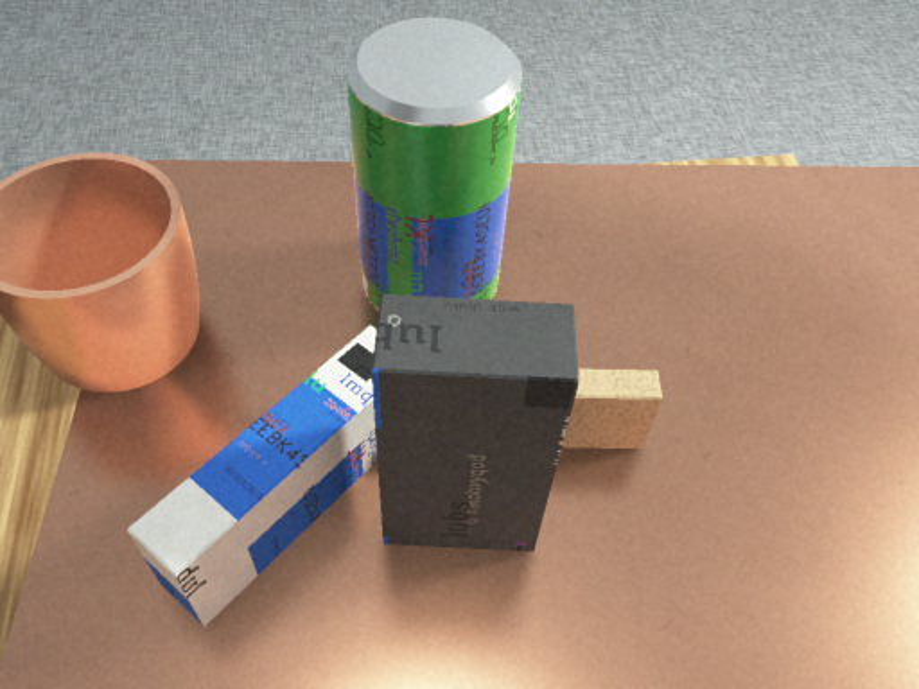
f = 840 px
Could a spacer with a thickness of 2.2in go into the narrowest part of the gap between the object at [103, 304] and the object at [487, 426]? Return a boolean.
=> True
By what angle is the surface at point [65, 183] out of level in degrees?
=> 89
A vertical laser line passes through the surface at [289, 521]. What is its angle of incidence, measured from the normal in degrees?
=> 90
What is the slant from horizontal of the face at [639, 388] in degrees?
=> 2
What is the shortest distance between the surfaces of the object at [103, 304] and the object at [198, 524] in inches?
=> 2.7
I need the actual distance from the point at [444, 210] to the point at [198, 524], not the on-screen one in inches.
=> 5.8
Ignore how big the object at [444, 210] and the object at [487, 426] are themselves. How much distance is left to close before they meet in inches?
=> 3.0
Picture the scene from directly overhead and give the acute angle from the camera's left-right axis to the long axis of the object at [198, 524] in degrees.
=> 50
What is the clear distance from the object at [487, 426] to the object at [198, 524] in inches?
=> 0.4
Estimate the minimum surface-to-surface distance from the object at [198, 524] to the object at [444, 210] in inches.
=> 1.5
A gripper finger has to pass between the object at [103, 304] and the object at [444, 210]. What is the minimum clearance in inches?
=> 2.8
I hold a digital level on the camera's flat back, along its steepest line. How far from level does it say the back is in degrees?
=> 38
